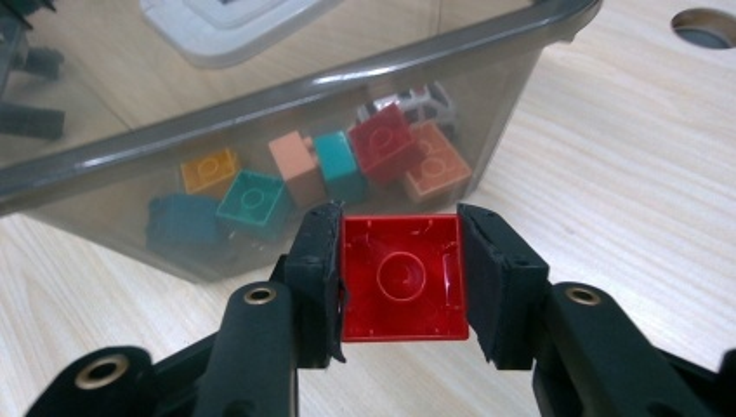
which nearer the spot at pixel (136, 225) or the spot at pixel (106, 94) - the spot at pixel (136, 225)
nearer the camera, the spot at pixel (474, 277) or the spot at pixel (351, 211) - the spot at pixel (474, 277)
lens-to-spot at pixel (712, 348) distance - 7 inches
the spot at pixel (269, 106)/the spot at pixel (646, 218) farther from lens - the spot at pixel (646, 218)
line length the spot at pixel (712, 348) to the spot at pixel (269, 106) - 9 inches
